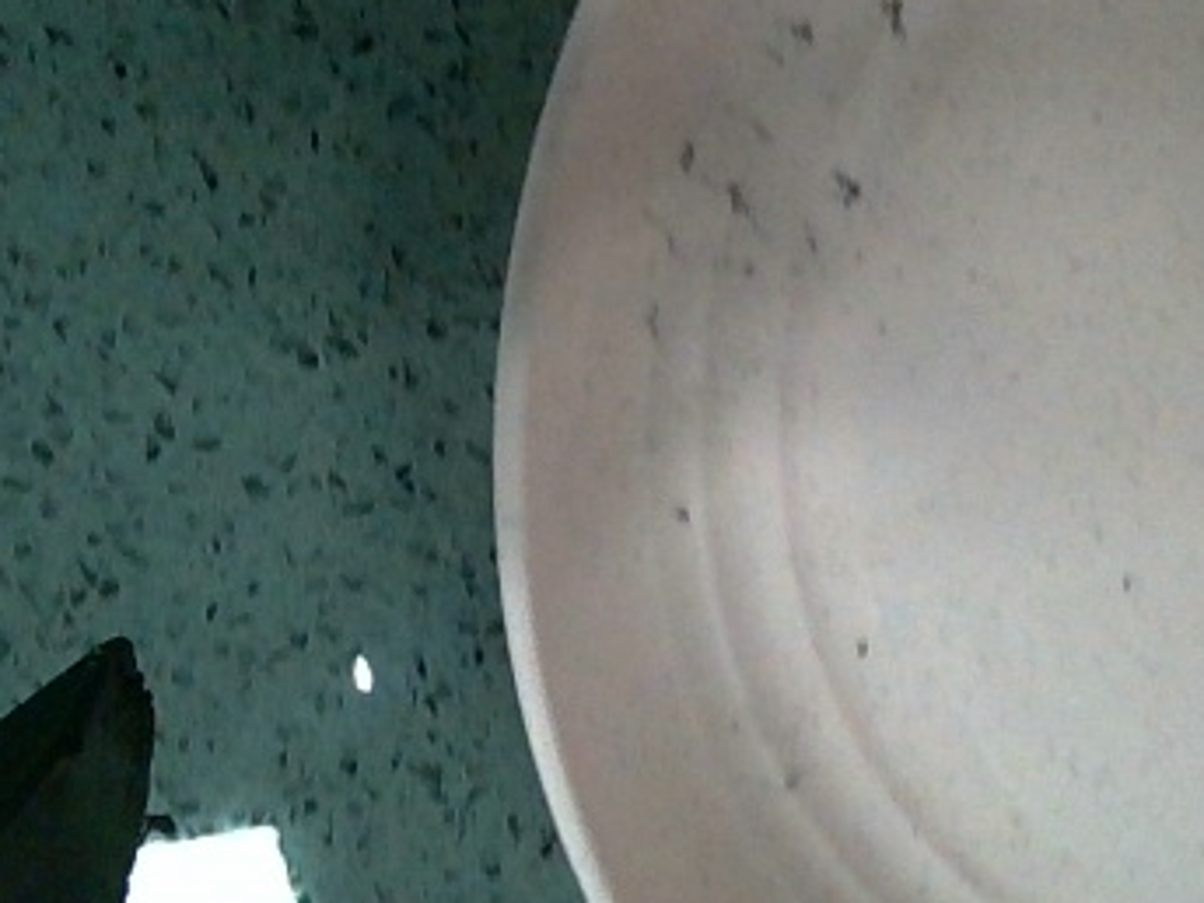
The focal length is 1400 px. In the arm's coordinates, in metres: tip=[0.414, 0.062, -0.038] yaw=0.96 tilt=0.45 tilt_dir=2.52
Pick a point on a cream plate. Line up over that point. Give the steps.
Cream plate: pixel (1114, 250)
Going straight down, the gripper lands at: (675, 582)
Error right in the picture ~ 0.048 m
Error up in the picture ~ 0.036 m
Picture right, in the arm's axes = (cos(yaw), sin(yaw)) = (cos(0.96), sin(0.96)) = (0.574, 0.819)
Picture up, in the arm's axes = (-sin(yaw), cos(yaw)) = (-0.819, 0.574)
Move = error right * picture right + error up * picture up = 0.048 * (0.574, 0.819) + 0.036 * (-0.819, 0.574) = (-0.002, 0.060) m
Goal = tip + move = (0.414, 0.062) + (-0.002, 0.060) = (0.412, 0.122) m
Distance to move = sqrt((-0.002)**2 + 0.060**2) = 0.060 m
Already lined up (within 0.02 m)? 0.060 >= 0.02, so no
